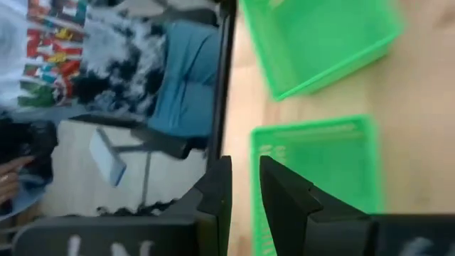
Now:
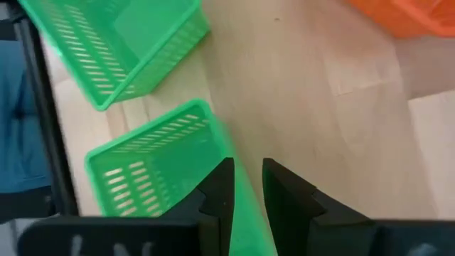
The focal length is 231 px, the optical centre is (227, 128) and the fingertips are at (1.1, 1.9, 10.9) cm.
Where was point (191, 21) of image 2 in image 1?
[379, 46]
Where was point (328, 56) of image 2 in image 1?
out of view
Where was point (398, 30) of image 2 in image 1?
out of view
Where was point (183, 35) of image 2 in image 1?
[364, 55]
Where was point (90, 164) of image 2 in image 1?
[254, 136]
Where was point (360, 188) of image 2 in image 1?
out of view
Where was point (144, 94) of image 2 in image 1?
[303, 95]
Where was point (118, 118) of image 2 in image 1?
[272, 109]
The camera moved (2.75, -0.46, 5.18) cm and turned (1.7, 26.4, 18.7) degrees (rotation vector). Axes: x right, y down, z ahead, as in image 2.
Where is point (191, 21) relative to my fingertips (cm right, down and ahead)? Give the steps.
In image 1: (379, 46)
Lens distortion: small
With the camera's turn undone = (379, 46) rotated by (-1.7, -26.4, -18.7) degrees = (229, 42)
Shift in x = 229 - 191 = 38 px
Pixels from centre = 229 - 227 = 2 px
Depth = (focal length × move right - pixels from centre × move ahead) / shift = (231 × 2.75 - 2 × 5.18) / 38 = (635.25 - 10.36) / 38 = 624.89 / 38 = 16.4 cm
Right of the camera = (x - centre x) × depth / focal length = (191 - 227) × 16.4 / 231 = -2.6 cm
Down from the camera = (y - centre y) × depth / focal length = (21 - 128) × 16.4 / 231 = -7.6 cm
From the fingertips = (right, down, depth) - fingertips = (-2.6, -7.6, 16.4) - (1.1, 1.9, 10.9) = (-3.7, -9.5, 5.5) cm
Would closing now pinch that exact spot? no
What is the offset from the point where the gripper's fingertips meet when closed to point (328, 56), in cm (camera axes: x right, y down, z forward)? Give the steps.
In image 1: out of view, so can't triangulate
Depth ≈ 17.5 cm
Right of the camera = (x - centre x) × depth / focal length = (328 - 227) × 17.5 / 231 = 7.7 cm
Down from the camera = (y - centre y) × depth / focal length = (56 - 128) × 17.5 / 231 = -5.5 cm
From the fingertips = (right, down, depth) - fingertips = (7.7, -5.5, 17.5) - (1.1, 1.9, 10.9) = (6.6, -7.4, 6.6) cm
Would closing now pinch that exact spot? no
